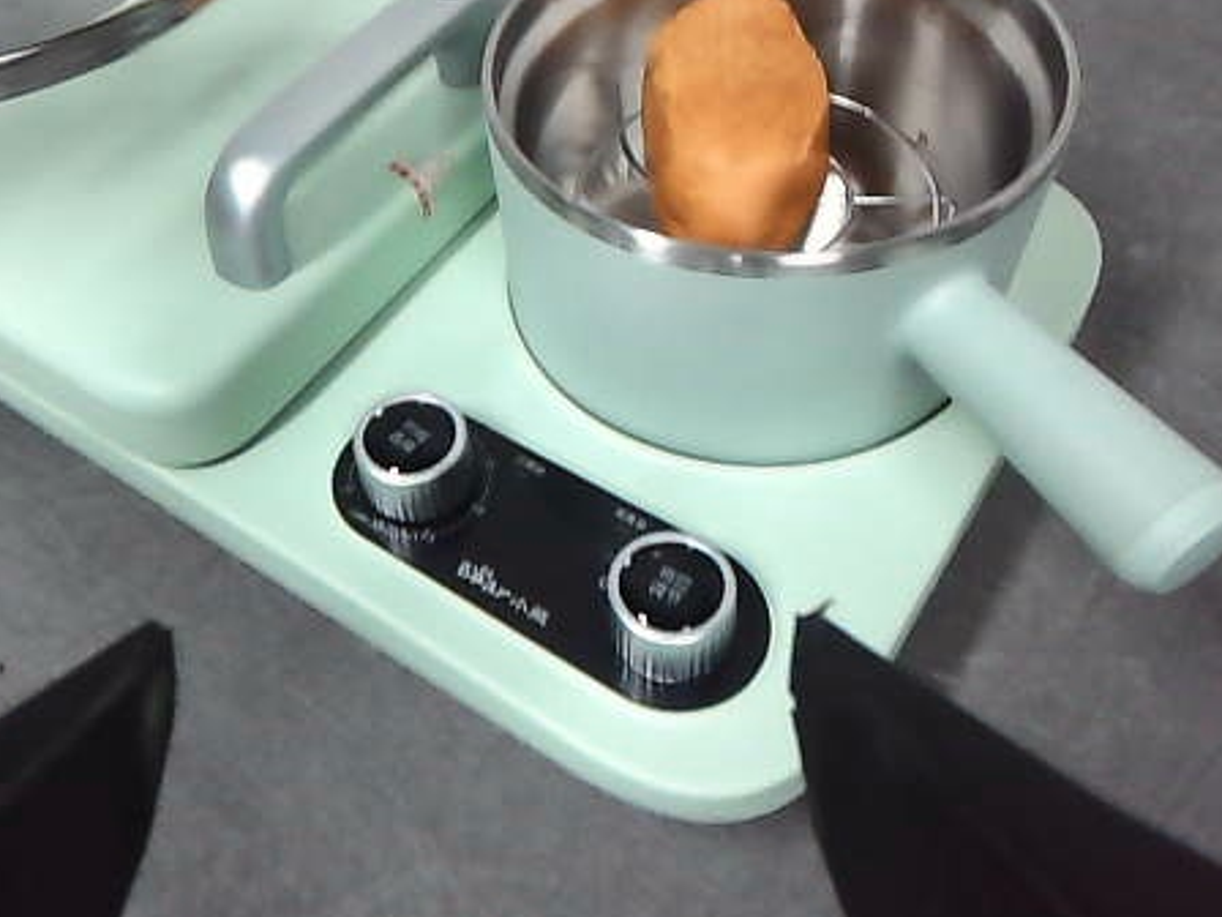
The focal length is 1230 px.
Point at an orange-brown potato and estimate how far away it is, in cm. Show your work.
Location: (732, 115)
Edge pixels: (644, 112), (829, 120)
Apparent size = sqrt((829 - 644)^2 + (120 - 112)^2) = 185 px
Actual size: about 5.1 cm
Depth = focal length * actual size / apparent size = 1230 * 5.1 / 185 = 33.9 cm
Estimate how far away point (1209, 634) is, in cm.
37.1
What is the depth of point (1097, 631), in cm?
37.5
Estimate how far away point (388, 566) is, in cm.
34.3
